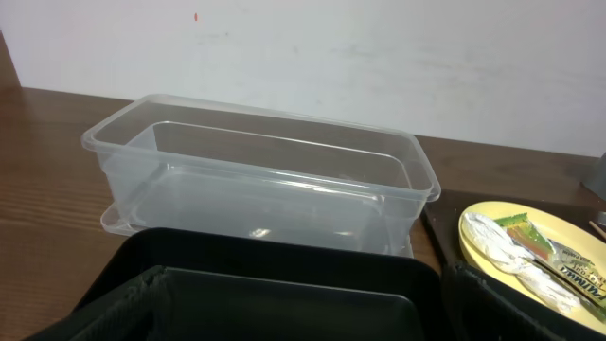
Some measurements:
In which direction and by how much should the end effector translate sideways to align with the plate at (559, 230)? Looks like 31.6 cm to the right.
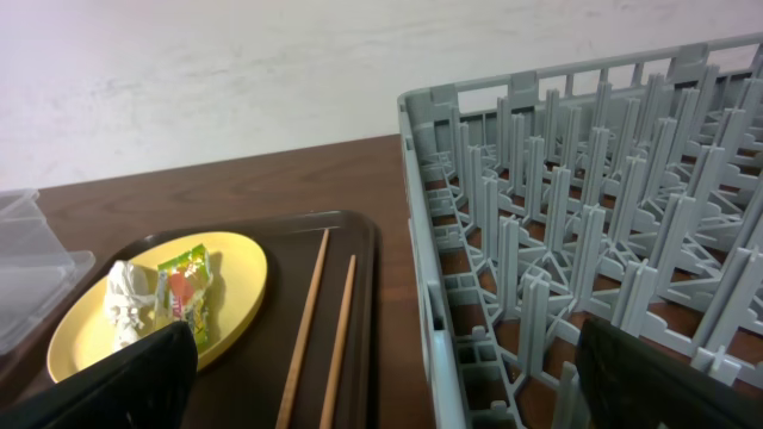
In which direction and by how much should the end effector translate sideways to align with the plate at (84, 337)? Looks like 25.8 cm to the left.
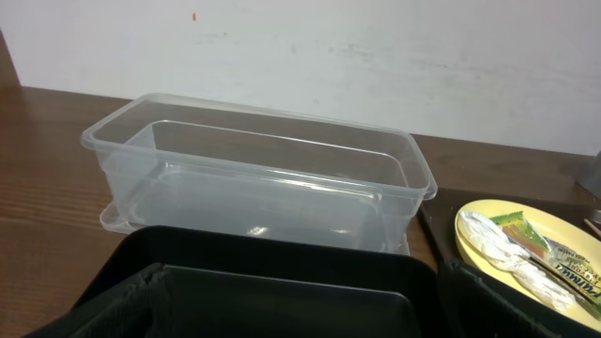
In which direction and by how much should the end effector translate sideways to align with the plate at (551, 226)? Looks like 31.4 cm to the right.
